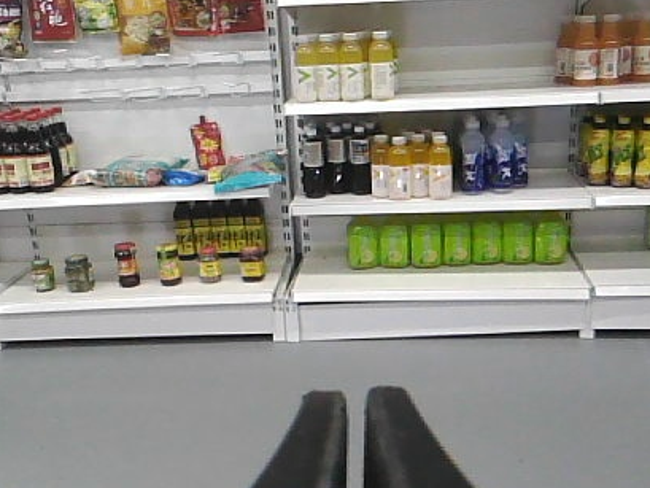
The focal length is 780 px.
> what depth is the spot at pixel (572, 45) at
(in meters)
About 2.253 meters from the camera.
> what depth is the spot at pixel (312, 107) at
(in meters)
About 2.212 meters from the camera.
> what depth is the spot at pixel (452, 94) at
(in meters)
About 2.254 meters from the camera.
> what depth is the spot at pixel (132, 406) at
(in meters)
About 2.082 meters from the camera.
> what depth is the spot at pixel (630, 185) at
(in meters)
About 2.282 meters from the camera.
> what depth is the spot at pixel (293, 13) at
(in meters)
About 2.397 meters from the camera.
